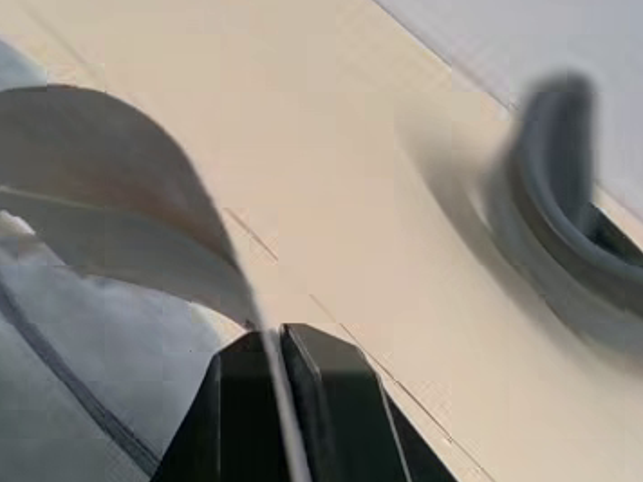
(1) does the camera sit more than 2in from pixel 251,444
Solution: yes
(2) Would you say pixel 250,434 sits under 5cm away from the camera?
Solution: no
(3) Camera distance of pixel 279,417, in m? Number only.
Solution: 0.070
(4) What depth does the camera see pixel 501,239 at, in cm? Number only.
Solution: 35.2
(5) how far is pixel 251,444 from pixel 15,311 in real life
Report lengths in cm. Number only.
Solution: 12.0
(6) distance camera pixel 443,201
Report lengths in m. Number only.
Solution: 0.384
